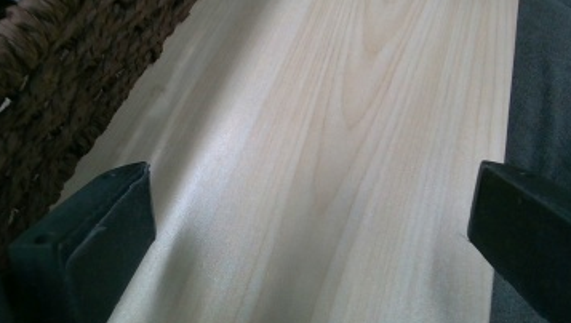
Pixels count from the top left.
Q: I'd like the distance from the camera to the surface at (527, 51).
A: Measured from the camera, the surface at (527, 51) is 27.4 cm away.
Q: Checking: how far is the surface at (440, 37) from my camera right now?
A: From where the picture was taken, the surface at (440, 37) is about 17.9 cm away.
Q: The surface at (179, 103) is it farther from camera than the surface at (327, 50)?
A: No.
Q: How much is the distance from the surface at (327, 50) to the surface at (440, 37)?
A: From the surface at (327, 50) to the surface at (440, 37) it is 6.3 cm.
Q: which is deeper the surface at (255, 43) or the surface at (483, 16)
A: Between the surface at (255, 43) and the surface at (483, 16), the greater distance from the camera belongs to the surface at (483, 16).
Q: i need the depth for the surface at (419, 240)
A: Relative to the camera, the surface at (419, 240) sits at a depth of 13.6 cm.
